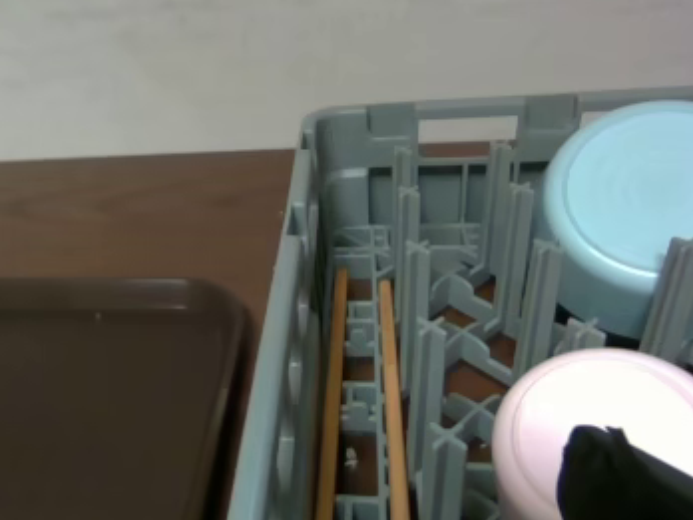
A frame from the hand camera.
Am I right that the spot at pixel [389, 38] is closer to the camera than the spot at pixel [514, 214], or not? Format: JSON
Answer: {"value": false}
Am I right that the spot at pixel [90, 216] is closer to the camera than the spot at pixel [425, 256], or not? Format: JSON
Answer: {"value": false}
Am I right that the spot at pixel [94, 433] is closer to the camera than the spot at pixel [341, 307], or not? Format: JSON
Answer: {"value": true}
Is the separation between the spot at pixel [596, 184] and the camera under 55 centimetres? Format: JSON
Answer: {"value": true}
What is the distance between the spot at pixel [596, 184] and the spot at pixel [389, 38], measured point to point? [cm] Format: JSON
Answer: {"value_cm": 29.4}
